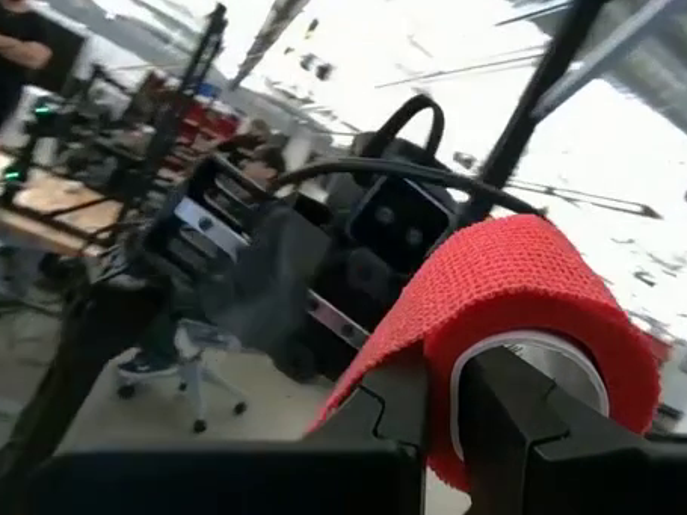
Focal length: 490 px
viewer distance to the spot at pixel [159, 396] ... 2.659 m
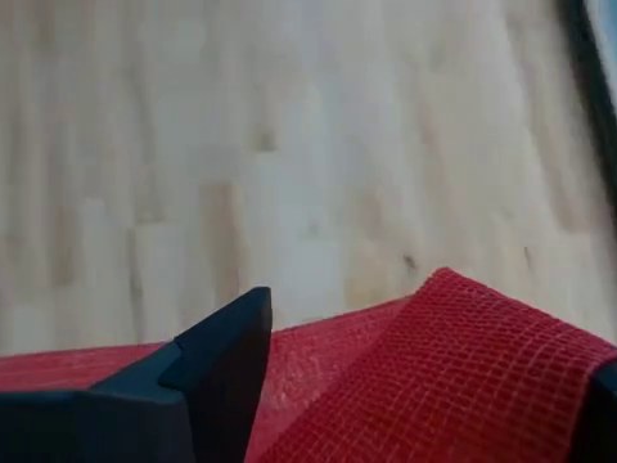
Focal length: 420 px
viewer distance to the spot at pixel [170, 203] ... 0.448 m
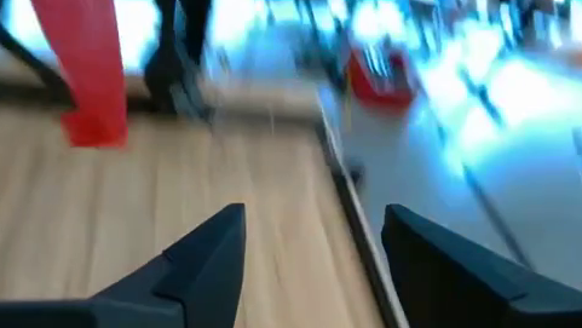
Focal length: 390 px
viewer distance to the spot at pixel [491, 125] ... 3.059 m
